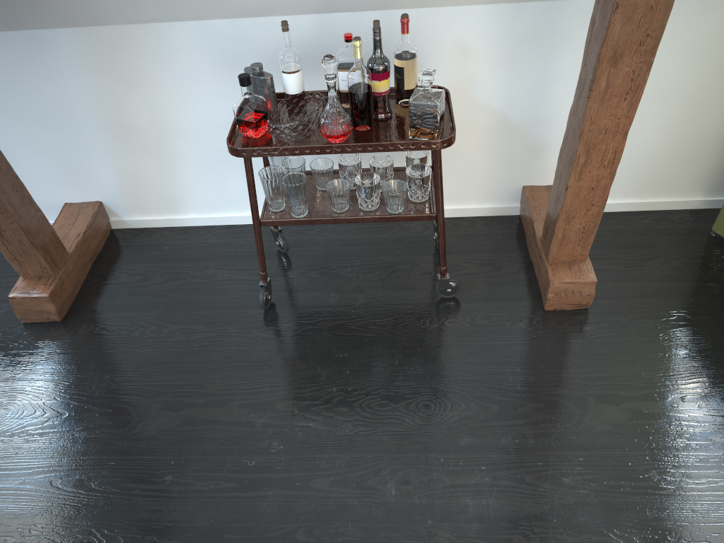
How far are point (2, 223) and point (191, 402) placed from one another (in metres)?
0.96

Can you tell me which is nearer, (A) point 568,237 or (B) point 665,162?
(A) point 568,237

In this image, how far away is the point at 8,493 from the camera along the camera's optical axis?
1.99 meters

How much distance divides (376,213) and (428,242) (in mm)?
546

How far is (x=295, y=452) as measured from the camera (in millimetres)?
2031

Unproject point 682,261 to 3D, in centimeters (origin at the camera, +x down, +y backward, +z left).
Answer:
(-4, -258, -132)

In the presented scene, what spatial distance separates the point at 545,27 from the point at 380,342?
4.32 ft

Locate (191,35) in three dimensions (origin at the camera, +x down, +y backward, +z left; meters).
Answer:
(-0.89, -2.37, 0.65)

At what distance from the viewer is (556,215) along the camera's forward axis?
2.23 metres

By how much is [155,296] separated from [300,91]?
1073 mm

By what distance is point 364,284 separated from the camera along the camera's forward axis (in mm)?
2597

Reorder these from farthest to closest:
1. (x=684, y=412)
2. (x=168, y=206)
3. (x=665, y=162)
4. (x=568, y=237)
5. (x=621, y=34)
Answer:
(x=168, y=206)
(x=665, y=162)
(x=568, y=237)
(x=684, y=412)
(x=621, y=34)

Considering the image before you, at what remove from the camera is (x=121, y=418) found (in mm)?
2174

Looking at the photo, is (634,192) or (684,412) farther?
(634,192)

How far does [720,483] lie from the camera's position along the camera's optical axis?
186 centimetres

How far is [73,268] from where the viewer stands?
8.66 ft

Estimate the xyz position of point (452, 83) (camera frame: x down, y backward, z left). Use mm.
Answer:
(-742, -2468, -358)

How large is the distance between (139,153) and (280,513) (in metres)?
1.67

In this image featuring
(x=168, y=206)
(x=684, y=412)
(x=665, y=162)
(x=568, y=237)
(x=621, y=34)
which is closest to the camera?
(x=621, y=34)

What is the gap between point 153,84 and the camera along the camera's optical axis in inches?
98.7

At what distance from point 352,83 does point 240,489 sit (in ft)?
4.36

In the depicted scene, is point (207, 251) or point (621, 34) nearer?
point (621, 34)

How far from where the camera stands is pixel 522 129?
102 inches
